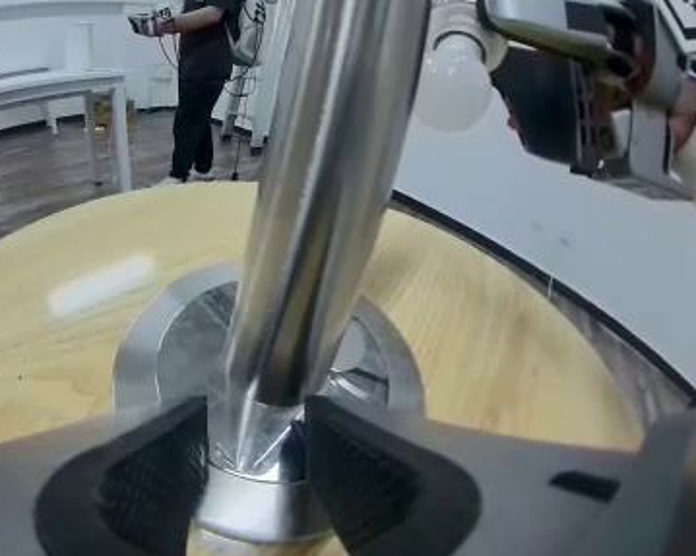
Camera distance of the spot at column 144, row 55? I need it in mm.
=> approximately 2372 millimetres
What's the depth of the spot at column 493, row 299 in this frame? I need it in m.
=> approximately 0.296 metres
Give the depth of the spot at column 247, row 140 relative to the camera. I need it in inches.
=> approximately 103.3 inches
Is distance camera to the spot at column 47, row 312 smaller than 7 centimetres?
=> no
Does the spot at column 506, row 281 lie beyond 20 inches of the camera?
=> no
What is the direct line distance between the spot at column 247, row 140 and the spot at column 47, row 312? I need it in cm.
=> approximately 297.6 centimetres
